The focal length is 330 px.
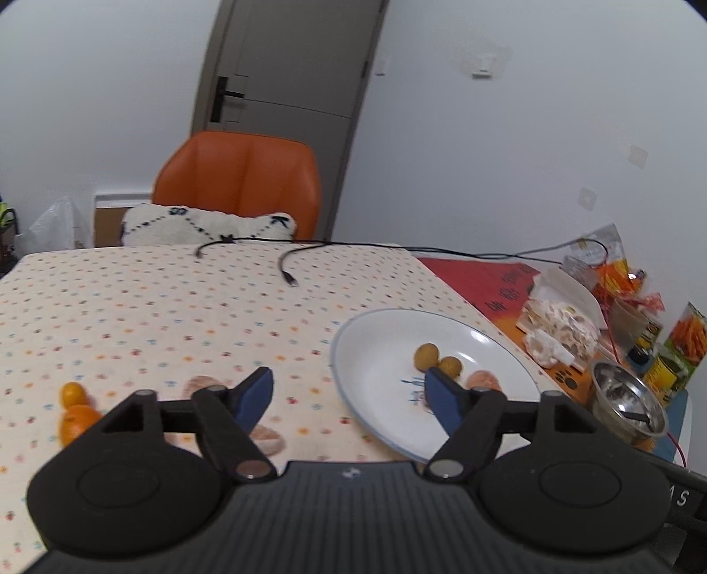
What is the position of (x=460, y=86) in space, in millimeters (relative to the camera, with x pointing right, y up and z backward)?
(413, 797, -1024)

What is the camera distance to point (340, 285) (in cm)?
45.6

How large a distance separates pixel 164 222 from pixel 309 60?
123.2cm

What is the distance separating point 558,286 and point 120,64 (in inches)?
70.90

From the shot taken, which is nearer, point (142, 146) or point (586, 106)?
point (586, 106)

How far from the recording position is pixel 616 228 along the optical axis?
584 mm

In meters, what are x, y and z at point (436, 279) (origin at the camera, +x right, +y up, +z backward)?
(0.146, 0.028, -0.557)

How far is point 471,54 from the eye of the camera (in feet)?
3.086

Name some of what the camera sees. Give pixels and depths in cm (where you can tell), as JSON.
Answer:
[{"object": "dotted tablecloth", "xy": [154, 309], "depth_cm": 31.2}, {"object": "steel bowl", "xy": [628, 406]}, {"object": "white plate", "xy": [375, 349], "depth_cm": 32.0}]

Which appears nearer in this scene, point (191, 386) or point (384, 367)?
point (191, 386)

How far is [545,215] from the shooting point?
2.689ft

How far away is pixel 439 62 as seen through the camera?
108.6cm

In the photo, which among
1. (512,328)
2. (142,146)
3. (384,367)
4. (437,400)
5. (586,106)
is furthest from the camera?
(142,146)

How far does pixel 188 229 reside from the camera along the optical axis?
0.725 metres

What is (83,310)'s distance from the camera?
0.888 ft

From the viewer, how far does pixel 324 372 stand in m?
0.300

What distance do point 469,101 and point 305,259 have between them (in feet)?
3.140

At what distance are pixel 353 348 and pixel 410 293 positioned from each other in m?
0.220
